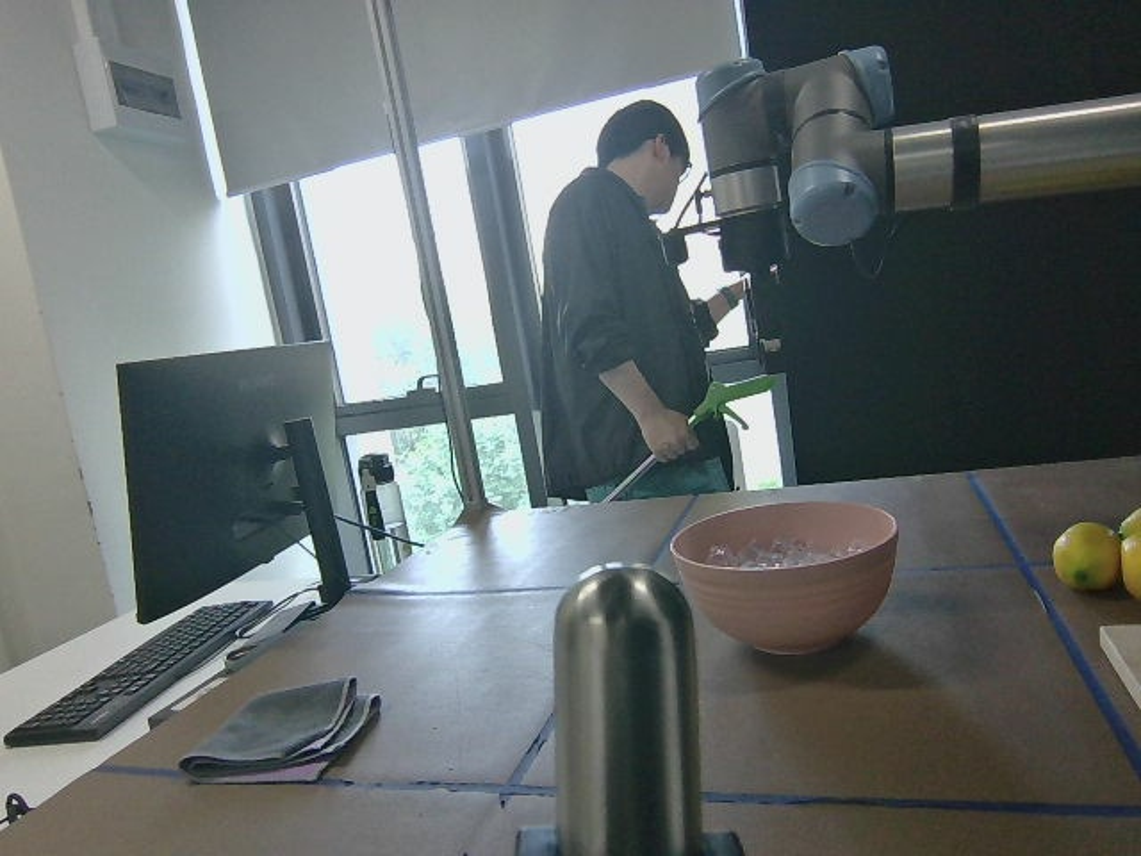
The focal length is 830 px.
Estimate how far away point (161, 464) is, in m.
1.031
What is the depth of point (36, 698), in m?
1.209
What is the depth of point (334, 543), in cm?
125.5
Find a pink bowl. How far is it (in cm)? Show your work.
Pixel: (803, 607)
Opposite edges: (681, 576), (890, 576)
Size in pixels = 890 - 681 = 209 px
Real size ≈ 17.0 cm
Depth = focal length × real size / size in pixels = 830 × 17.0 / 209 = 67.5 cm
